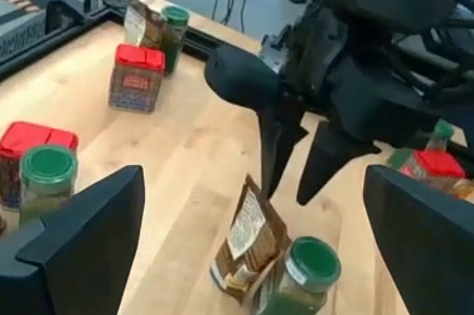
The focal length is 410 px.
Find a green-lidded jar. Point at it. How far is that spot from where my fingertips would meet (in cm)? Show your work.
Where the fingertips would meet: at (251, 189), depth: about 11.0 cm
Green-lidded jar: at (293, 291), depth: about 32.9 cm
Forward = object depth - fingertip depth = 32.9 - 11.0 = 21.9 cm
Right of the fingertips: about 5.4 cm
Down from the fingertips: about 12.2 cm
Total distance = sqrt(forward^2 + right^2 + down^2) = sqrt(21.9^2 + 5.4^2 + 12.2^2) = 25.6 cm
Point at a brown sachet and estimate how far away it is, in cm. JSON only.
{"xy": [256, 241], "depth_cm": 35.5}
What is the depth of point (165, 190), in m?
0.484
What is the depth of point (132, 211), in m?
0.094
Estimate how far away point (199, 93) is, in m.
0.665
